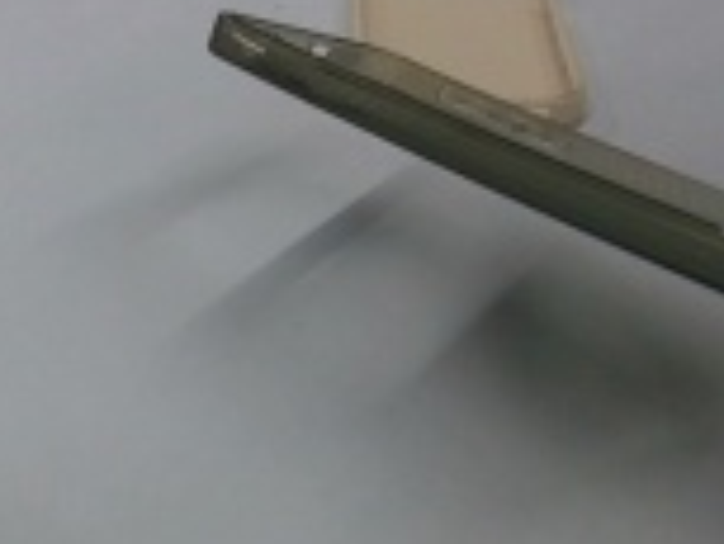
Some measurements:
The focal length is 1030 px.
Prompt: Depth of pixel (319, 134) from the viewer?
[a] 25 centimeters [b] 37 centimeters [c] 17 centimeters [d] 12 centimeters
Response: b

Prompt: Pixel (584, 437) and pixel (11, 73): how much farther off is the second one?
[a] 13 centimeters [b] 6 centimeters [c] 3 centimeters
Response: a

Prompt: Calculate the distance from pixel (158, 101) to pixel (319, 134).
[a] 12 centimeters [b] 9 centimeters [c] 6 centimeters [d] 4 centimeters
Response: c

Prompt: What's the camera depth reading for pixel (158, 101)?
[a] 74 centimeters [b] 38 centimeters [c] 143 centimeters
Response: b

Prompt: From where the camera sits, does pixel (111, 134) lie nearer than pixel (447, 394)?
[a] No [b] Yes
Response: a

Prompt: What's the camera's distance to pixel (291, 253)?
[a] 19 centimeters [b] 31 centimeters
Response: b

